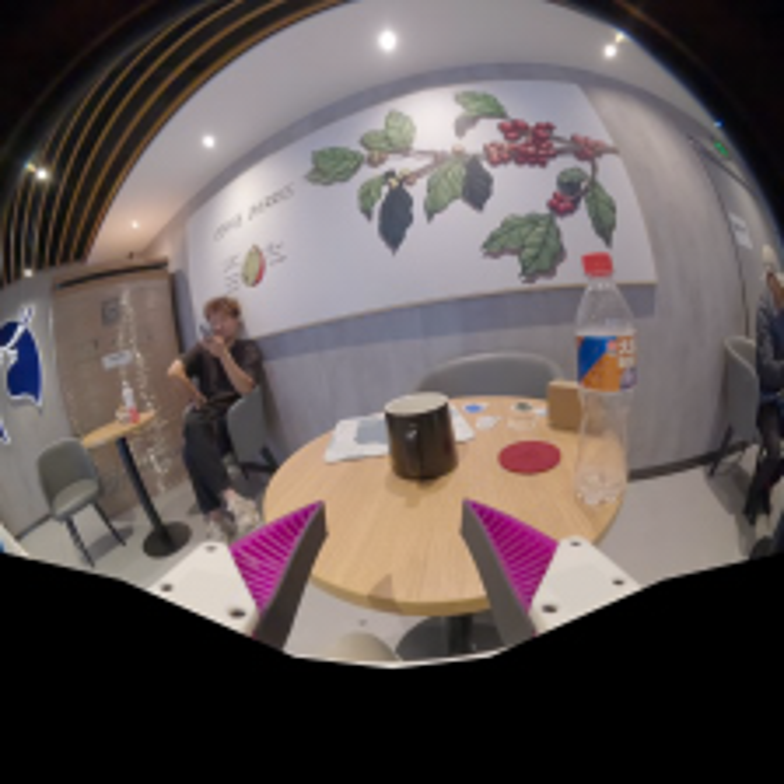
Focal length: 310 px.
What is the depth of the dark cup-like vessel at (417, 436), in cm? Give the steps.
True size ~ 8.5 cm
Endpoints: (391, 440), (453, 432)
Size in pixels = sqrt((453 - 391)**2 + (440 - 432)**2) = 63 px
Distance = focal length * true size / size in pixels = 310 * 8.5 / 63 = 41.8 cm
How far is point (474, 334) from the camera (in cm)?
139.3
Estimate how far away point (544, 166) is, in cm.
96.3
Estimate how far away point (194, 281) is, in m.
1.91
